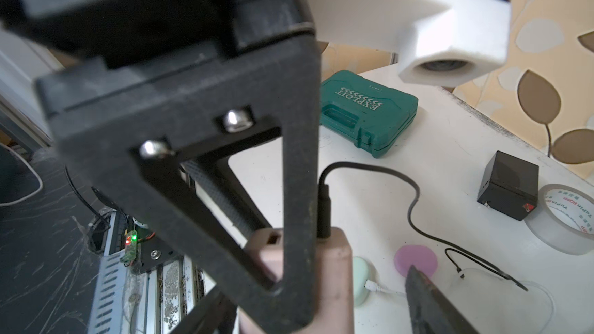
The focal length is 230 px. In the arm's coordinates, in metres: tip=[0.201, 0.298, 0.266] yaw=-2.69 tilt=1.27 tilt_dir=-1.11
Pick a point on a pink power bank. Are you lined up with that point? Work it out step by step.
Pink power bank: pixel (335, 275)
Spot straight below the gripper: (321, 287)
Gap right in the picture ≈ 0.006 m
Gap up in the picture ≈ -0.002 m
Picture right, in the arm's axes = (cos(yaw), sin(yaw)) = (cos(-2.69), sin(-2.69)) = (-0.900, -0.436)
Picture up, in the arm's axes = (-sin(yaw), cos(yaw)) = (0.436, -0.900)
Move = gap right × picture right + gap up × picture up = 0.006 × (-0.900, -0.436) + (-0.002) × (0.436, -0.900) = (-0.006, -0.001) m
Goal = tip + move = (0.201, 0.298) + (-0.006, -0.001) = (0.195, 0.297) m
Length of the move = √((-0.006)² + (-0.001)²) = 0.006 m
Lined up (within 0.02 m)? 0.006 < 0.02, so yes
